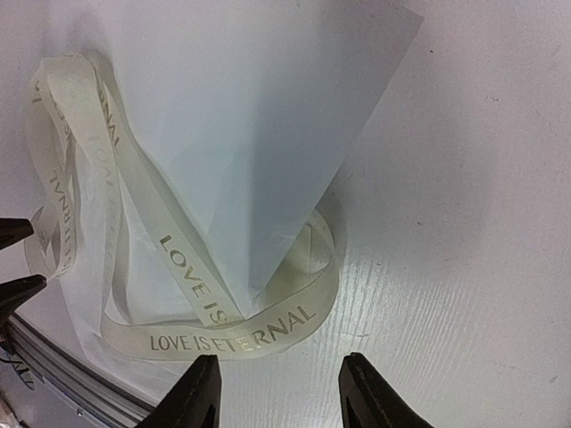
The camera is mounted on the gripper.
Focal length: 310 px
| the point at (x=437, y=341)/the point at (x=42, y=225) closer to camera | point at (x=437, y=341) |
| depth to the point at (x=191, y=333) (mm) | 157 |
| distance camera to the point at (x=393, y=363) (mm) | 166 |
| further back: the point at (x=51, y=45) or the point at (x=175, y=119) | point at (x=51, y=45) |
| distance camera to the point at (x=400, y=193) (mm) | 149 |
